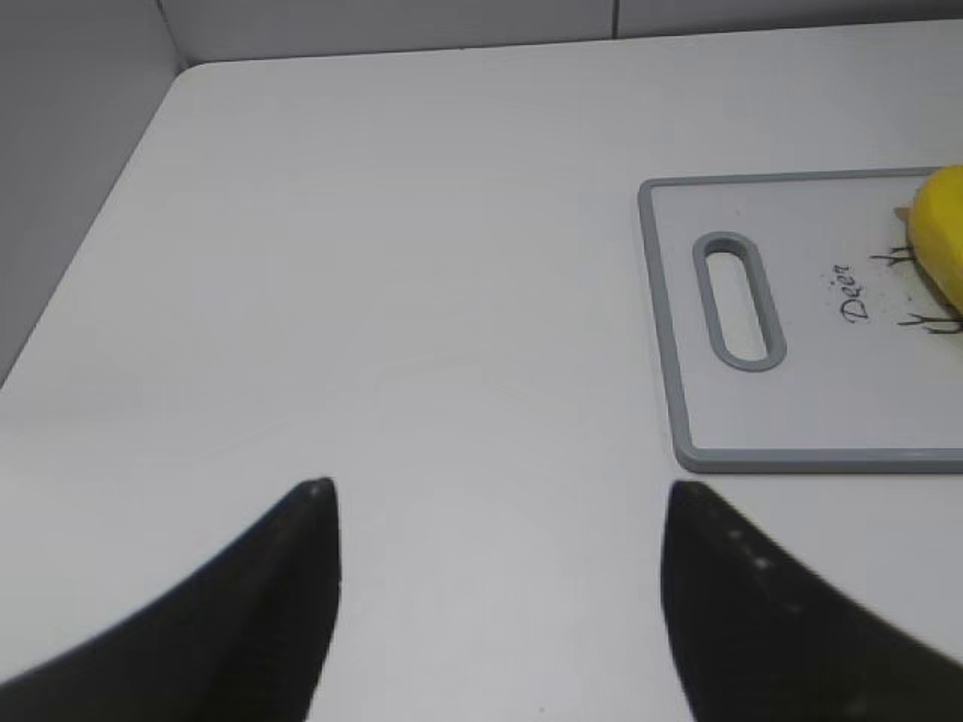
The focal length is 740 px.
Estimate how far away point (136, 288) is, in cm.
49.2
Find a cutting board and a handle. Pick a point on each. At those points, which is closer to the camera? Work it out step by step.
Cutting board: pixel (850, 382), depth ~ 39.3 cm
Handle: pixel (719, 241), depth ~ 46.9 cm
Comparison: 39.3 < 46.9
Answer: cutting board
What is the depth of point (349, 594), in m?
0.34
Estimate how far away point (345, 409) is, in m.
0.41
